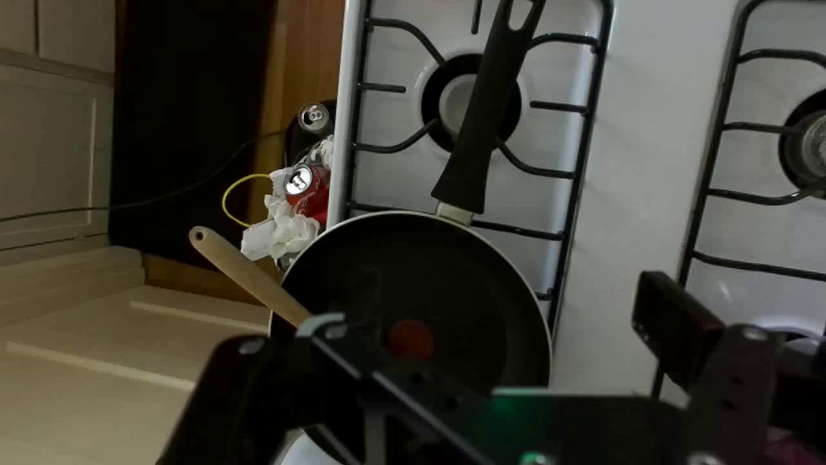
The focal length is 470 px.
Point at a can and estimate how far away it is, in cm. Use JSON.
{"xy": [308, 179], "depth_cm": 73.4}
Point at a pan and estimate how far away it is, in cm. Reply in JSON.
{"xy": [400, 268], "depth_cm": 46.1}
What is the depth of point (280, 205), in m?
0.769
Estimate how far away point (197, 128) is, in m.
1.518
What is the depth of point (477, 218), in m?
0.492
